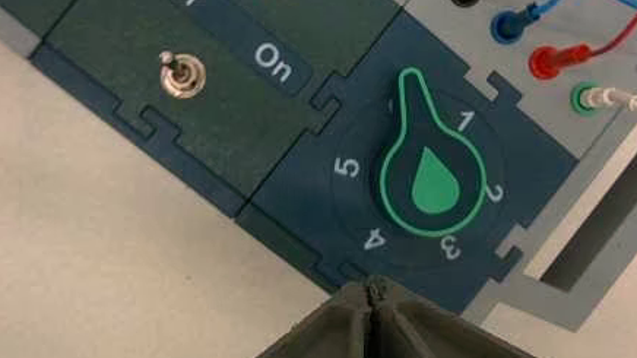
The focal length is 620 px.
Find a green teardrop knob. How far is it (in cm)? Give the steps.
Location: (428, 171)
Edges: (388, 146), (484, 165)
Span in the image = √((484 − 388)² + (165 − 146)²) = 98 px
True span ≈ 3.8 cm
Depth = focal length × true span ÷ span in the image = 620 × 3.8 ÷ 98 = 24.0 cm
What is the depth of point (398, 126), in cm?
23.9
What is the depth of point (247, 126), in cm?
24.9
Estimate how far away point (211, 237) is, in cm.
33.7
